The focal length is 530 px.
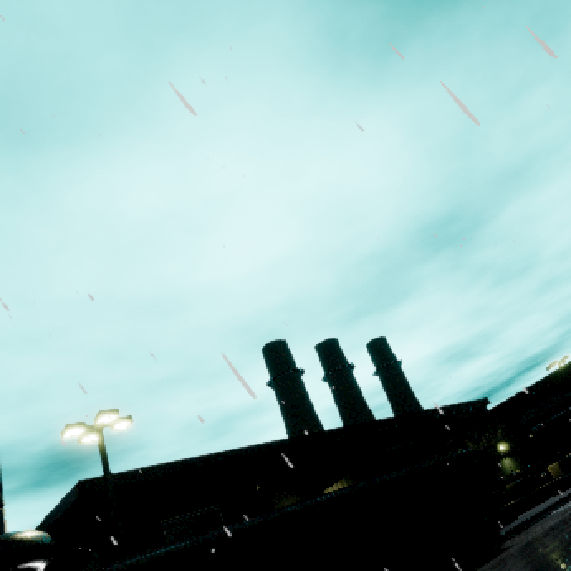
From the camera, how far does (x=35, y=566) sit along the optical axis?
1784cm

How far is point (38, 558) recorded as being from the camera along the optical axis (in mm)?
17543

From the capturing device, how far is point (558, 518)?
71.5ft

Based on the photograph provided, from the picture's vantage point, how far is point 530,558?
48.9 ft

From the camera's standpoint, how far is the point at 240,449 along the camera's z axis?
35659mm

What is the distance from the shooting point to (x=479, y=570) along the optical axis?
18.0 meters

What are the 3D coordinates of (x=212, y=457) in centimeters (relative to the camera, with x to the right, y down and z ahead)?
(-411, 1068, 3426)

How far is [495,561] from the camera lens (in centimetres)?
1799

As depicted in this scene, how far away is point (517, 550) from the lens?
718 inches

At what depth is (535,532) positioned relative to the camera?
21115 millimetres
